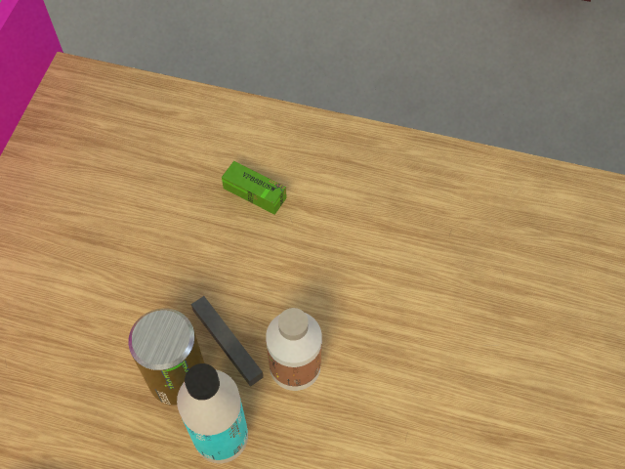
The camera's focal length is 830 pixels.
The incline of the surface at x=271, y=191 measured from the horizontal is 0 degrees.
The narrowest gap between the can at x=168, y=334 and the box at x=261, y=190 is 20 centimetres.
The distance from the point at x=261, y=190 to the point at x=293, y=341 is 25 centimetres.
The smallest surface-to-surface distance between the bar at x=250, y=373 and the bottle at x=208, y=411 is 3 centimetres.
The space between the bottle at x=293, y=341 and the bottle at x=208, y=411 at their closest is 5 centimetres.
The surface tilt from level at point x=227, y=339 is 1 degree.
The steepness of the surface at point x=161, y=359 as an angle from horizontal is 1 degree.
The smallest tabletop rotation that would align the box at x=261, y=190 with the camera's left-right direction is 30 degrees.
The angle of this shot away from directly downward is 29 degrees.
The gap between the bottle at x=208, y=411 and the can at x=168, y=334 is 2 centimetres.
